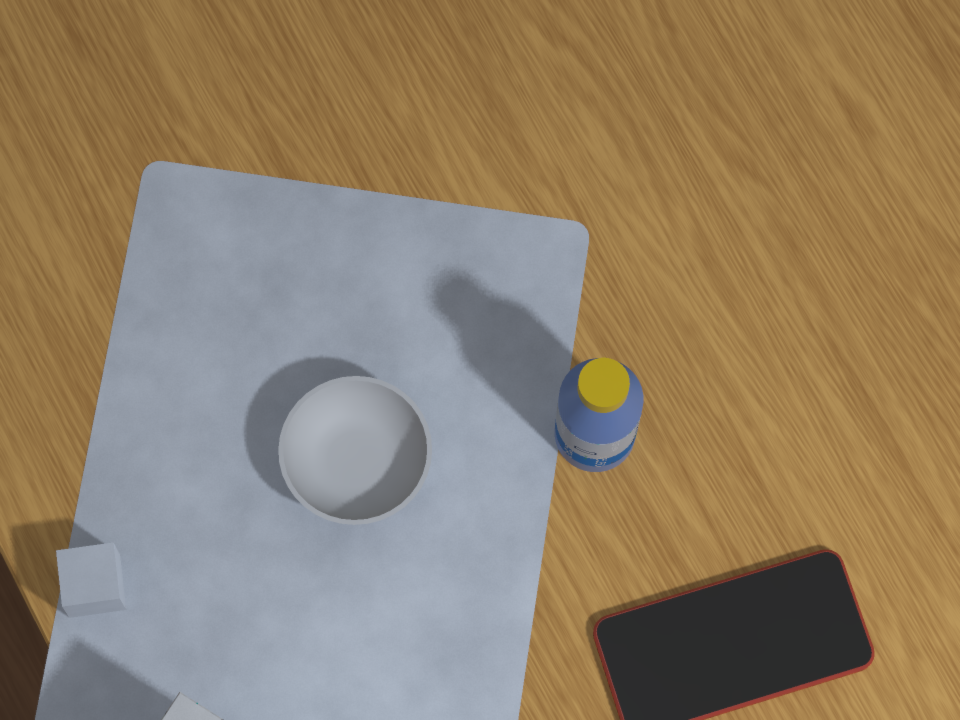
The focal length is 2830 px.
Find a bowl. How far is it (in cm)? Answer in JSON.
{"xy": [355, 450], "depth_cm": 175.0}
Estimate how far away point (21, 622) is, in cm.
263.4
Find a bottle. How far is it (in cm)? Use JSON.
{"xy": [598, 414], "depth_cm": 166.0}
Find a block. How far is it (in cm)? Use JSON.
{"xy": [91, 580], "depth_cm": 169.4}
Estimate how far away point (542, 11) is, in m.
1.838
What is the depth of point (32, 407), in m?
1.761
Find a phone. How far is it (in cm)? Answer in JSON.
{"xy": [735, 641], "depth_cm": 171.4}
